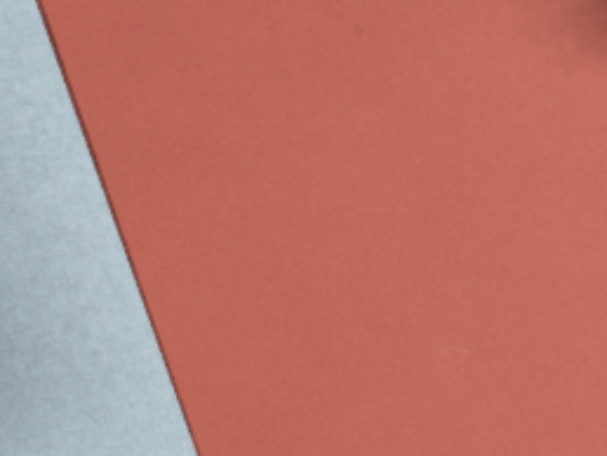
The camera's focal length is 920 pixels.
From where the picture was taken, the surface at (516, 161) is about 251 mm away.
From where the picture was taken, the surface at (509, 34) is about 229 mm away.
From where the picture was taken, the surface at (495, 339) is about 290 mm away.
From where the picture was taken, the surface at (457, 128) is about 244 mm away.
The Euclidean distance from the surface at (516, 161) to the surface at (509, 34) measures 37 mm.
